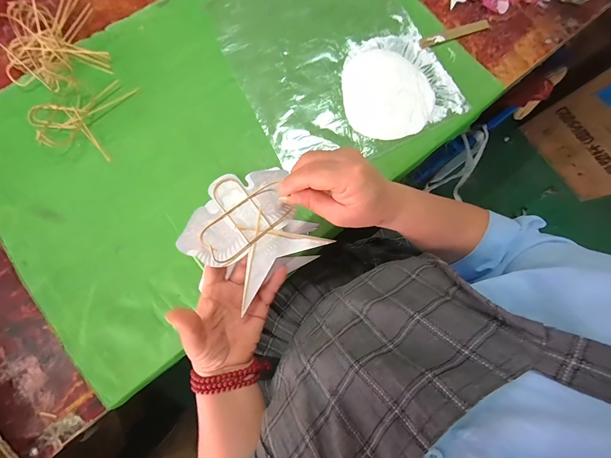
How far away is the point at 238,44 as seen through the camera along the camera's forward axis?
1.435 feet

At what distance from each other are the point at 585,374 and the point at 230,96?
18.37 inches

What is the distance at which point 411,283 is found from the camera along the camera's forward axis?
276 mm

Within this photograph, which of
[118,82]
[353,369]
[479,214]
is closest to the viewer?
[353,369]

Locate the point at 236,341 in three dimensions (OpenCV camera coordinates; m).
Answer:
(-0.074, 0.121, 0.309)

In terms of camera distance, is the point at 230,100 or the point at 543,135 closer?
the point at 230,100

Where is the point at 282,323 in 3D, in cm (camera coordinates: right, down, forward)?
(-3.3, 13.5, 41.2)

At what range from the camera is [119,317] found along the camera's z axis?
0.36 meters

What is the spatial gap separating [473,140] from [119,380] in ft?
3.24

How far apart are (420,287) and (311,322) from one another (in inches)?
4.92

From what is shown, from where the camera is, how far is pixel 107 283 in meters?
0.37

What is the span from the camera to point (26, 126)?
39.9 centimetres

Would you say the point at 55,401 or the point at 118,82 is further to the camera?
the point at 118,82

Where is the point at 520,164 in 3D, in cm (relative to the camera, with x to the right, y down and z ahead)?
(91.2, -27.2, 122.4)

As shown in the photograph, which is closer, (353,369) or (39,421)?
(353,369)

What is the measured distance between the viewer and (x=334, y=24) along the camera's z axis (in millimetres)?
448

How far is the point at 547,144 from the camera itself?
115.8 cm

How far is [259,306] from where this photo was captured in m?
0.33

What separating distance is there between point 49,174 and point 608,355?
0.58m

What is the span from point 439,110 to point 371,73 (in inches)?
4.58

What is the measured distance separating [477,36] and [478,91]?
9.7 cm

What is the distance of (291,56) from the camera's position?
43.7 centimetres

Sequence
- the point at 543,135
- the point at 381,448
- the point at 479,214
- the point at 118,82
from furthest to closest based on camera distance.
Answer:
the point at 543,135 → the point at 118,82 → the point at 479,214 → the point at 381,448
